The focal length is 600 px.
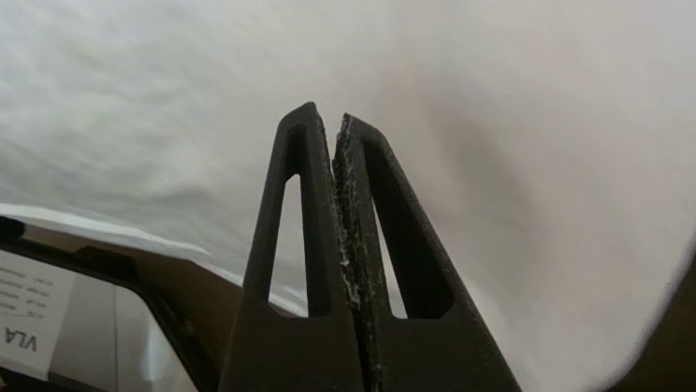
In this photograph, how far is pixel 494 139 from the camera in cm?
19.3

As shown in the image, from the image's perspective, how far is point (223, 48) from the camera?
0.627 ft

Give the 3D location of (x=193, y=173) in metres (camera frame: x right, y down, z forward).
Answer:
(-0.063, -0.009, 0.241)

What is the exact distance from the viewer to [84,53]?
204 mm

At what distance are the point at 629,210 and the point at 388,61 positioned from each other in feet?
0.321

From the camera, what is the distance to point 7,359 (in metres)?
0.527

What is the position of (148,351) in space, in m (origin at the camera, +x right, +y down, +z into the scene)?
(-0.178, 0.138, 0.531)

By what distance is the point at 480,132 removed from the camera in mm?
192

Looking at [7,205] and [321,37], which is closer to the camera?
[321,37]

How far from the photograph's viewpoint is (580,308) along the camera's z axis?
240mm

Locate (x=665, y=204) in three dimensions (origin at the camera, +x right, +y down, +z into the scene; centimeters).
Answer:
(10.6, 0.2, 21.4)

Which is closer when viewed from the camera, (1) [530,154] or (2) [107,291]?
(1) [530,154]

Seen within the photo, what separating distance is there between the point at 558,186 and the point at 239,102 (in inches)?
4.28

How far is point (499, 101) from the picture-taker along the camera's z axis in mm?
185

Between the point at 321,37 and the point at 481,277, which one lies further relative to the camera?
the point at 481,277

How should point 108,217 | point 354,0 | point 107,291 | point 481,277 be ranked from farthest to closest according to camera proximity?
1. point 107,291
2. point 108,217
3. point 481,277
4. point 354,0

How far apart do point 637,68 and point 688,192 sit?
5.7 centimetres

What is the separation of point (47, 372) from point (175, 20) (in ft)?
1.490

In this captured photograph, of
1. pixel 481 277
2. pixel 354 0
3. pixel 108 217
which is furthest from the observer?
pixel 108 217

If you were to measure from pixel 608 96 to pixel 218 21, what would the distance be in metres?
0.120

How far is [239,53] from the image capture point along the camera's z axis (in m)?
0.191

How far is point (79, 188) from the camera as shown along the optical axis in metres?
0.287
